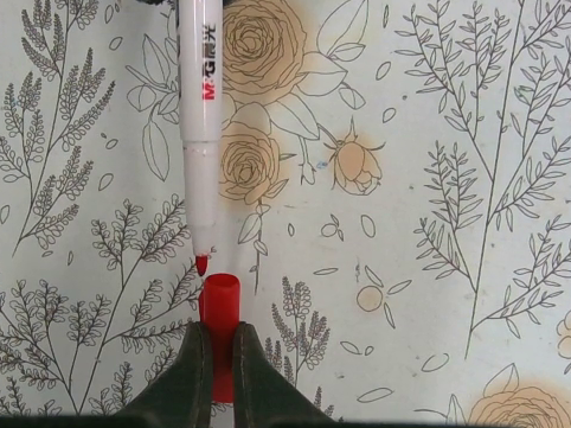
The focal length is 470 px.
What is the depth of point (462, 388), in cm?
16.7
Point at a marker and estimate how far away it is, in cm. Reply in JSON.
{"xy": [199, 4], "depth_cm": 9.5}
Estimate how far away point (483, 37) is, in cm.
16.3
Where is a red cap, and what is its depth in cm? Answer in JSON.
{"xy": [220, 296], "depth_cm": 13.5}
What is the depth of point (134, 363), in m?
0.164
